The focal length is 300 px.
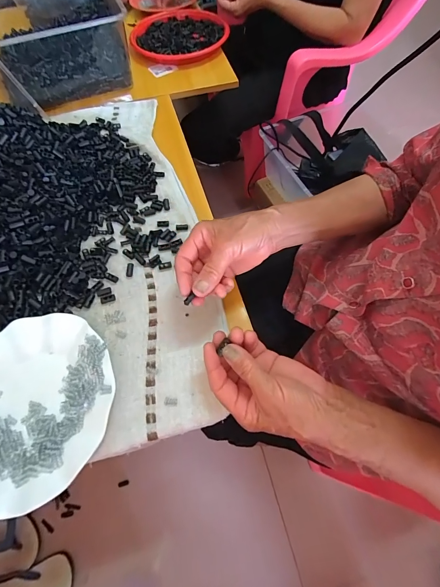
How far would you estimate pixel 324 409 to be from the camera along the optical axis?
0.997ft

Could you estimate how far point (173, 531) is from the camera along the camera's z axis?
0.773 m

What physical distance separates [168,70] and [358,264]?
0.602 meters

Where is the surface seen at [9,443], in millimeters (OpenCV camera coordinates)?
(-222, 146, 348)

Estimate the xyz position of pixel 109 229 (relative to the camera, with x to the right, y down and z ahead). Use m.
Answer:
(-0.168, -0.105, 0.436)

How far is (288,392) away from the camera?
307mm

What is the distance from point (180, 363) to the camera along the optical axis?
15.02 inches

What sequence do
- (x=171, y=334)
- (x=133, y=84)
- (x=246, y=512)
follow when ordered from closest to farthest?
(x=171, y=334), (x=133, y=84), (x=246, y=512)

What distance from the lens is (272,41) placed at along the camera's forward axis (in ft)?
2.385

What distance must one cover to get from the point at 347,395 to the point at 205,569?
0.634 meters

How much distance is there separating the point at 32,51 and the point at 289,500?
1183mm

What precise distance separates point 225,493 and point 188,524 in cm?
9.6

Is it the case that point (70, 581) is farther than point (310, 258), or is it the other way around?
point (70, 581)

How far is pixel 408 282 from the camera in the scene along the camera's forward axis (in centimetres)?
30.9

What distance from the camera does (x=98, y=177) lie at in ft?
1.459

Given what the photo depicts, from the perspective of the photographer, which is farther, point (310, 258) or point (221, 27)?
point (221, 27)

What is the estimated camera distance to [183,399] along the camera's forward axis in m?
0.367

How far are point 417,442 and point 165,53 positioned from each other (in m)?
0.798

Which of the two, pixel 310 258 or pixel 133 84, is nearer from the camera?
pixel 310 258

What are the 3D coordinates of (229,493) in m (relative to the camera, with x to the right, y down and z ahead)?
(0.019, 0.433, 0.801)

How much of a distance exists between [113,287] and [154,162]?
0.762 ft

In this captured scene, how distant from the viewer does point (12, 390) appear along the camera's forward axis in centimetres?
36.9

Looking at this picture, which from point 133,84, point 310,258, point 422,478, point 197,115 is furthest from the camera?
point 197,115
